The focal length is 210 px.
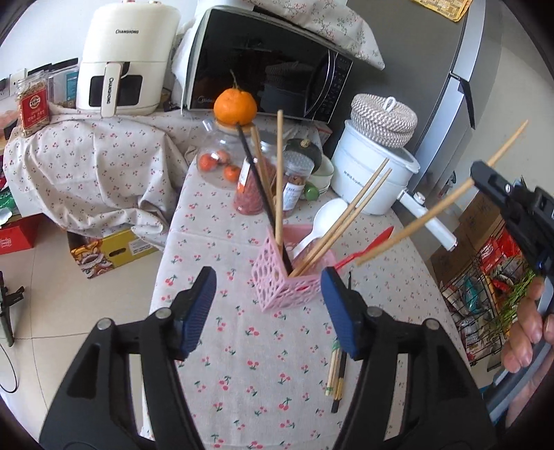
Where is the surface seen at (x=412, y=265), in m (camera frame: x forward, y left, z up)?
(0.422, -0.354, -0.117)

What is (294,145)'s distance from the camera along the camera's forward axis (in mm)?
443

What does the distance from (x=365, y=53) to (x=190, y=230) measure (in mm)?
651

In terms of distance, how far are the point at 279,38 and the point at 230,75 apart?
14.9 cm

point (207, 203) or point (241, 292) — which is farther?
point (207, 203)

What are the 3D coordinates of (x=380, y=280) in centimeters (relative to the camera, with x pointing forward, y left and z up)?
(36.4, -22.1, -12.4)

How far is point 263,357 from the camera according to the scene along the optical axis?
8.57 inches

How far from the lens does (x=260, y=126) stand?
0.56 m

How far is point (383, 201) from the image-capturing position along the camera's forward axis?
480 mm

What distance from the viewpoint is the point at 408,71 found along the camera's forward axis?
469 mm

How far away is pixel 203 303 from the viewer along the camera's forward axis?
0.09 metres

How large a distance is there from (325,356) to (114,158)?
533 millimetres

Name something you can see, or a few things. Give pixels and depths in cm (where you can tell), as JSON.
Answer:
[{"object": "woven lid", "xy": [383, 121], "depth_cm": 35.2}, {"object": "white spoon", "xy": [328, 214], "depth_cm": 24.5}, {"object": "pink perforated basket", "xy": [277, 287], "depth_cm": 22.3}, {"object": "wooden chopstick", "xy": [416, 224]}, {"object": "basket stand jars", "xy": [248, 186], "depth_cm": 34.9}, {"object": "air fryer", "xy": [121, 58]}]

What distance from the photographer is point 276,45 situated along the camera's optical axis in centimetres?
37.1

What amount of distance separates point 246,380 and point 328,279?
184 mm

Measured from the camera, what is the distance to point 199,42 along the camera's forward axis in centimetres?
29.8

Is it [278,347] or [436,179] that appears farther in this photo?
[436,179]

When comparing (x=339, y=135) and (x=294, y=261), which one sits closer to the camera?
(x=294, y=261)
